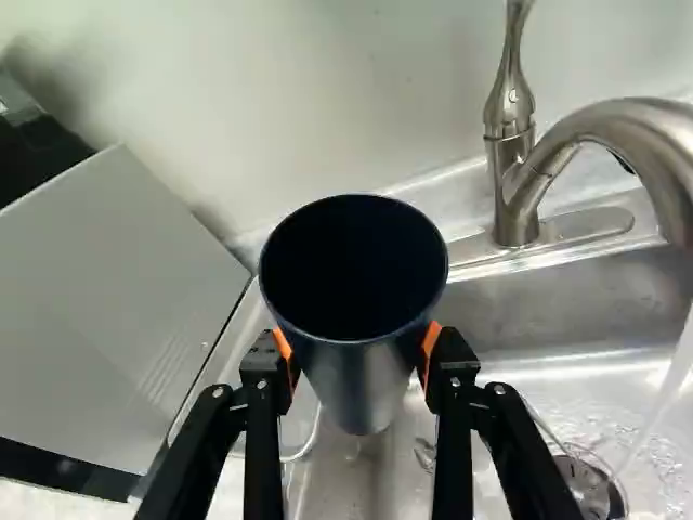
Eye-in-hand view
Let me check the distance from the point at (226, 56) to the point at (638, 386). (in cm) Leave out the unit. 72.6
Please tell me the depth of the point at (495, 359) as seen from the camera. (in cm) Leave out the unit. 43.6
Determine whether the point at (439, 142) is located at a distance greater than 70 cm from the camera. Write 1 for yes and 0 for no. 0
